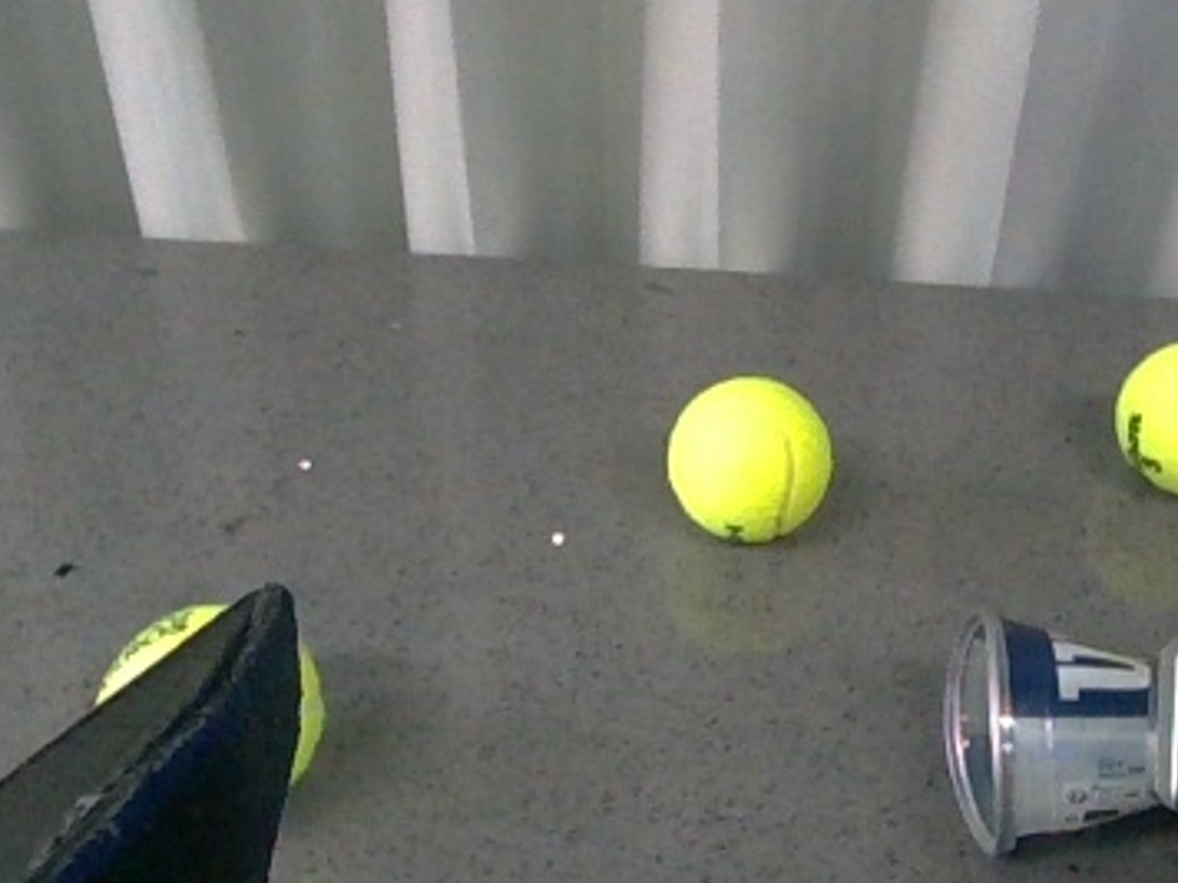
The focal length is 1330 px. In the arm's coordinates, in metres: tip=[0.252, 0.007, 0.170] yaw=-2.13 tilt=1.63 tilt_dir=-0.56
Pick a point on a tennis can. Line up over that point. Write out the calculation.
Tennis can: pixel (1060, 729)
Spot straight below the gripper: below the picture
Error right in the picture ≈ 0.100 m
Error up in the picture ≈ 0.215 m
Picture right, in the arm's axes = (cos(yaw), sin(yaw)) = (cos(-2.13), sin(-2.13)) = (-0.531, -0.848)
Picture up, in the arm's axes = (-sin(yaw), cos(yaw)) = (0.848, -0.531)
Move = error right × picture right + error up × picture up = 0.100 × (-0.531, -0.848) + 0.215 × (0.848, -0.531) = (0.129, -0.199) m
Goal = tip + move = (0.252, 0.007) + (0.129, -0.199) = (0.381, -0.192) m
Length of the move = √(0.129² + (-0.199)²) = 0.237 m
Lined up before the move (within 0.02 m)? 0.237 ≥ 0.02, so no
